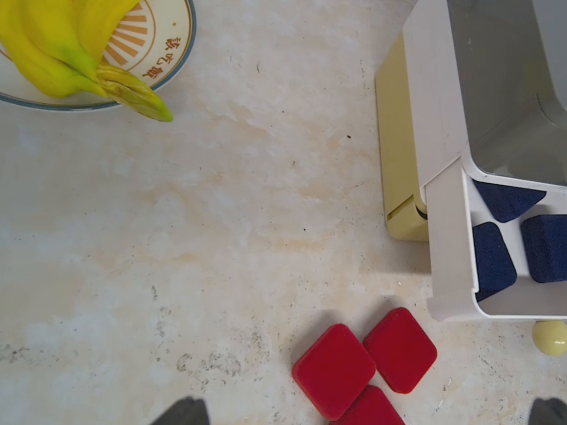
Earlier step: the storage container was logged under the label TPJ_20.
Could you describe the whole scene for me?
A pale, marbled surface holds a plate of yellow bananas at the upper left and three red blocks near the bottom. On the right is a white and yellow container with a clear grayish window and an open section holding dark blue blocks. Dark tips, probably the gripper's, show at the bottom edge.
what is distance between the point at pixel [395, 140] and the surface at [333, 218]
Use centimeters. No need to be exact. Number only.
10
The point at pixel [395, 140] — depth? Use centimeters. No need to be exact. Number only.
34
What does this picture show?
It shows a light tabletop with bananas on a plate, some red blocks, and a white and yellow container with dark blue blocks inside.
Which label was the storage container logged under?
TPJ_20
